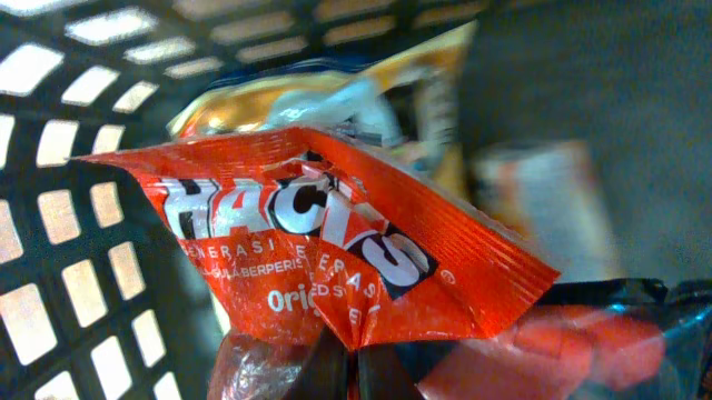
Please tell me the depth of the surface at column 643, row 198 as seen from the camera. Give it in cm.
Its depth is about 17.4 centimetres.
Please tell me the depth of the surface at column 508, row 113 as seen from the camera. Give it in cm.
Its depth is about 16.9 centimetres.
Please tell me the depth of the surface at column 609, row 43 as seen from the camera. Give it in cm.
Its depth is about 16.0 centimetres.
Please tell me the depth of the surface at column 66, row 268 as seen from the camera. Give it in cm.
Its depth is about 13.5 centimetres.
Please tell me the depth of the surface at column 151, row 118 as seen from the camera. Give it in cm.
Its depth is about 16.2 centimetres.
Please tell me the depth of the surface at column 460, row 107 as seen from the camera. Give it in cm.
Its depth is about 16.8 centimetres.
